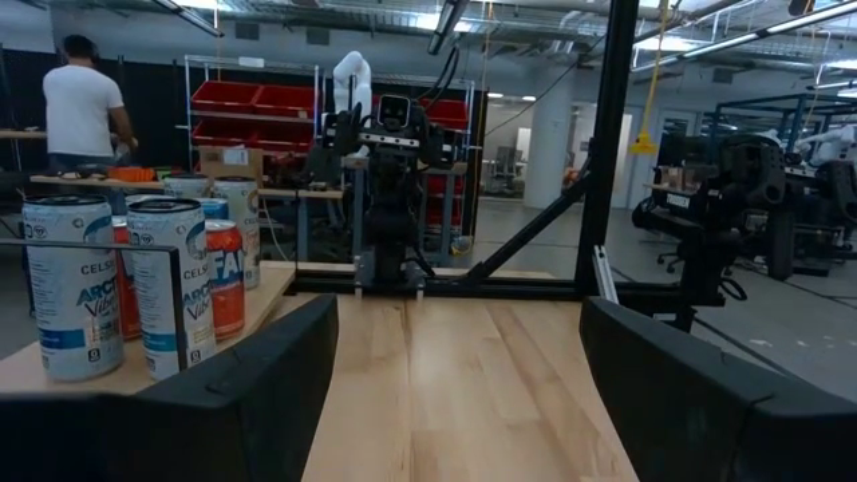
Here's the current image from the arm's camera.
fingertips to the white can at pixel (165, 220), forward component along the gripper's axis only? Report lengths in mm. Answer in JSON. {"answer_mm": 229}
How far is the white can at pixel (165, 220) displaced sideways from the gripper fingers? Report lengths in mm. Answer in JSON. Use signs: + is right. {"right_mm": -221}
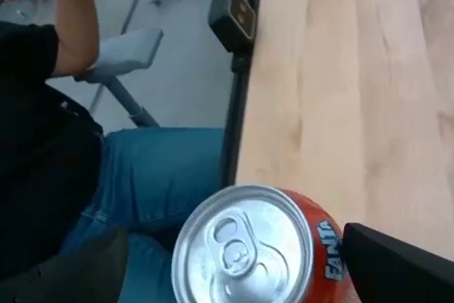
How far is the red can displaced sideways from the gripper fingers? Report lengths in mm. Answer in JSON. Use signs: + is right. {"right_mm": 7}
